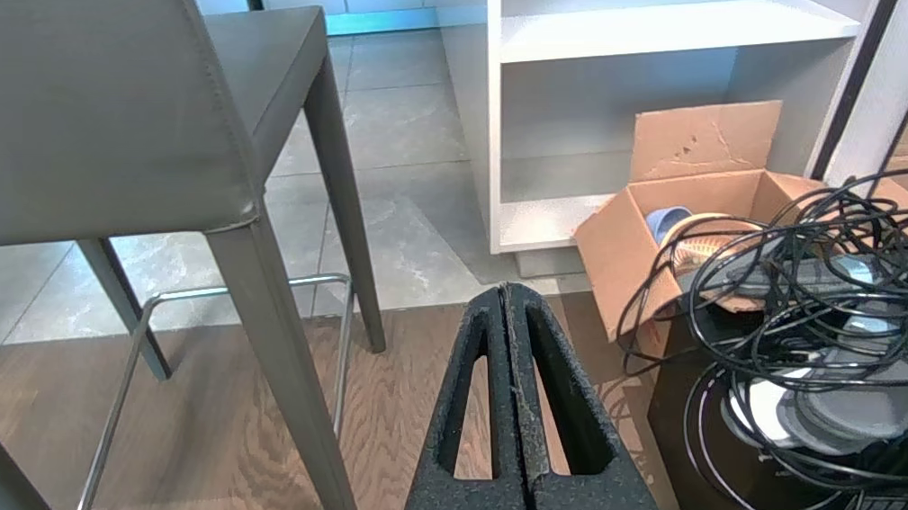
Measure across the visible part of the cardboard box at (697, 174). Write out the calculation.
Actual size ~ 39.7 cm
Endpoints: (583, 263), (779, 112)
Size in the image = sqrt((779 - 583)**2 + (263 - 112)**2) = 247 px
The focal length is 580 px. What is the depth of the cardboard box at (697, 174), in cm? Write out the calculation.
Distance from the camera = focal length * actual size / size in the image = 580 * 39.7 / 247 = 93.2 cm
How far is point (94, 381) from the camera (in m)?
1.043
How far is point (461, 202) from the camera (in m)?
1.415
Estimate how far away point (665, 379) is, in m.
0.815
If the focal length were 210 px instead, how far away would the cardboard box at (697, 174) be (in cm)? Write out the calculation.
Distance from the camera = focal length * actual size / size in the image = 210 * 39.7 / 247 = 33.8 cm
